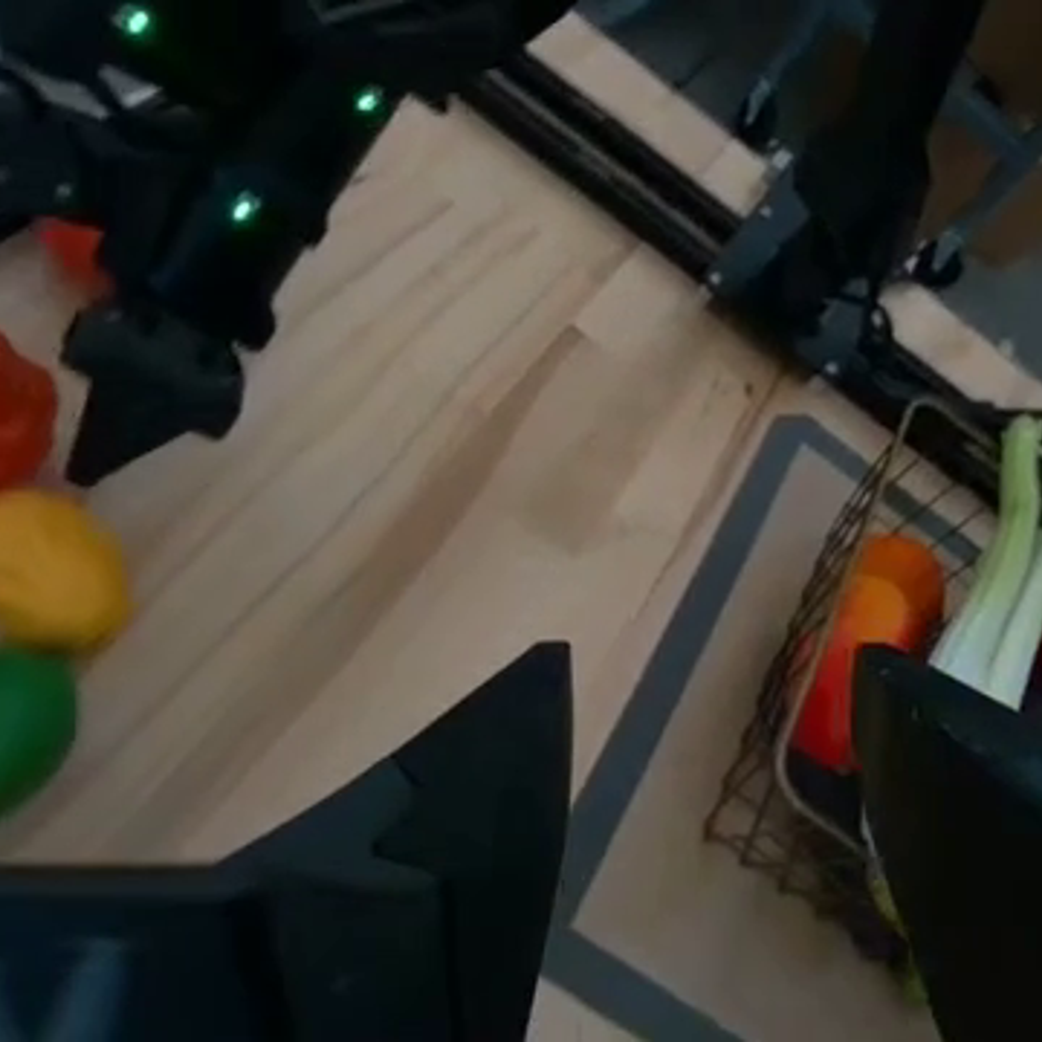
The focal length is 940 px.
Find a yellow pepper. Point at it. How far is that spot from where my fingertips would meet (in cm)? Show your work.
Where the fingertips would meet: pixel (724, 693), depth ~ 11.0 cm
Yellow pepper: pixel (41, 562), depth ~ 37.3 cm
Forward = object depth - fingertip depth = 37.3 - 11.0 = 26.3 cm
Right of the fingertips ~ -24.9 cm
Down from the fingertips ~ -0.6 cm
Distance = sqrt(forward**2 + right**2 + down**2) = sqrt(26.3**2 + (-24.9)**2 + (-0.6)**2) = 36.2 cm
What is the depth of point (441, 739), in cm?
7.9
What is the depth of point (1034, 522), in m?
0.509
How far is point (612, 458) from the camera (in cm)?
59.3
